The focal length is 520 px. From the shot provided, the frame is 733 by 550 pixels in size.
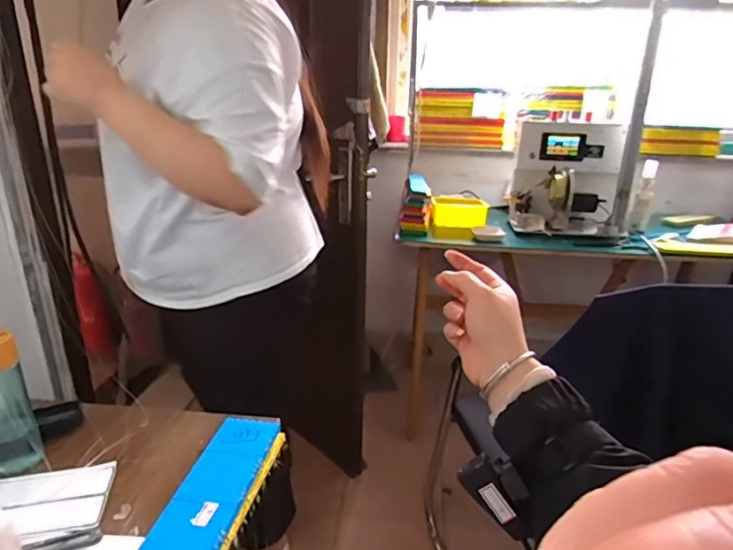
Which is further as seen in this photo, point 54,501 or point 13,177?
point 13,177

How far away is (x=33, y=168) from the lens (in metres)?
1.09

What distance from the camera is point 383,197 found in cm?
205.9

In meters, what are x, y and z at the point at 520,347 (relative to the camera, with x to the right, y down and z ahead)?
(0.139, 0.066, 0.459)

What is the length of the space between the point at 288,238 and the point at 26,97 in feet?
1.91

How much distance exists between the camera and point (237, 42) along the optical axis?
0.77 metres

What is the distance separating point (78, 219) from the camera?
1723 mm

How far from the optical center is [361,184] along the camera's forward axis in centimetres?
134.2

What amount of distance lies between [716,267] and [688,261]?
0.254ft

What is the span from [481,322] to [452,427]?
896mm

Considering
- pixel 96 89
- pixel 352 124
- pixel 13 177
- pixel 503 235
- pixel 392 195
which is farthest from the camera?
pixel 392 195

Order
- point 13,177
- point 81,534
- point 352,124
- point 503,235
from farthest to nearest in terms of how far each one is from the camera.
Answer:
point 503,235
point 352,124
point 13,177
point 81,534

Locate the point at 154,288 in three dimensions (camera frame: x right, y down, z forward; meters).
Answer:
(-0.408, 0.028, 1.009)

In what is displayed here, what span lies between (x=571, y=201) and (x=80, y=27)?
170.6cm

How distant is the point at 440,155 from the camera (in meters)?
2.17

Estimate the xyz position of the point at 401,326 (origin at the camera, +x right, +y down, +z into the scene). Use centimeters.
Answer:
(15.3, 22.6, 222.2)

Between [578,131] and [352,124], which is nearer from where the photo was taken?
[352,124]

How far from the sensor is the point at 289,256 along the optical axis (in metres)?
1.02

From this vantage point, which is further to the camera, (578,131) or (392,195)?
(392,195)

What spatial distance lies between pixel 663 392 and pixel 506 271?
1.15 meters

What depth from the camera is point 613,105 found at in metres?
1.79

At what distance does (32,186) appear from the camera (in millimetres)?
1090

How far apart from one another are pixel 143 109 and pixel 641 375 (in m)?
0.81
